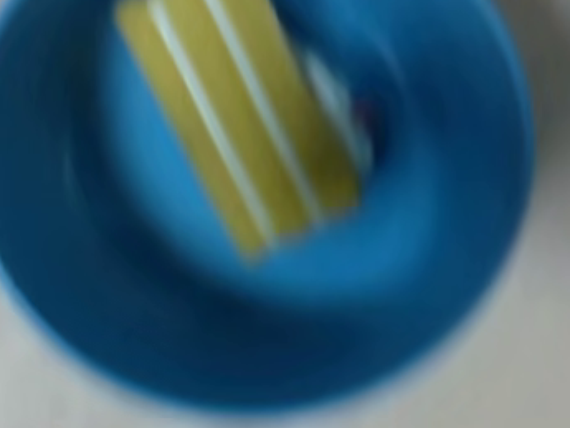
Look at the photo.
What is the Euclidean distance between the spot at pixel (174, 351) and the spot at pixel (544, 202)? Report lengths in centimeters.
10.3
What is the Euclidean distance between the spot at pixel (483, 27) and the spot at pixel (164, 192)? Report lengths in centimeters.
8.7
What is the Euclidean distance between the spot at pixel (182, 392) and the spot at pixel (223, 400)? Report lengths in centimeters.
0.9
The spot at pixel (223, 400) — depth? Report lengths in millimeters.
220
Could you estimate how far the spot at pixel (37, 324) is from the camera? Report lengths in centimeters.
21.0
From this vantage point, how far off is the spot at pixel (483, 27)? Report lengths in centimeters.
21.0
